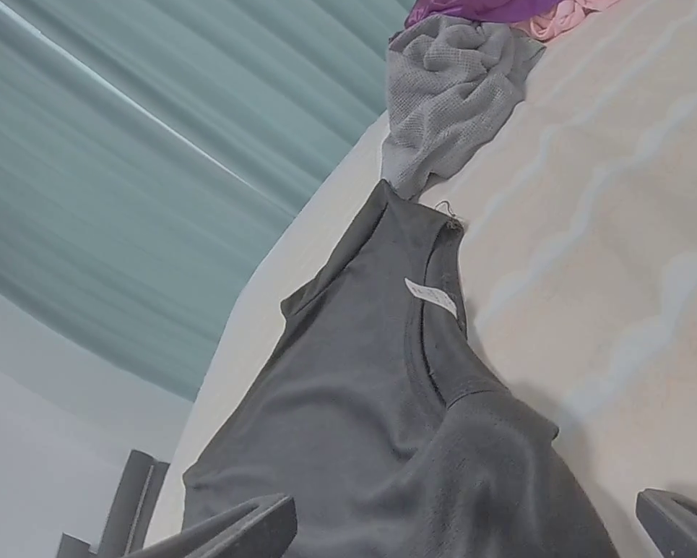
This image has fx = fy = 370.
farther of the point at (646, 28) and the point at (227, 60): The point at (227, 60)
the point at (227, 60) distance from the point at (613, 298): 1.728 m
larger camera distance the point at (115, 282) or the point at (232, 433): The point at (115, 282)
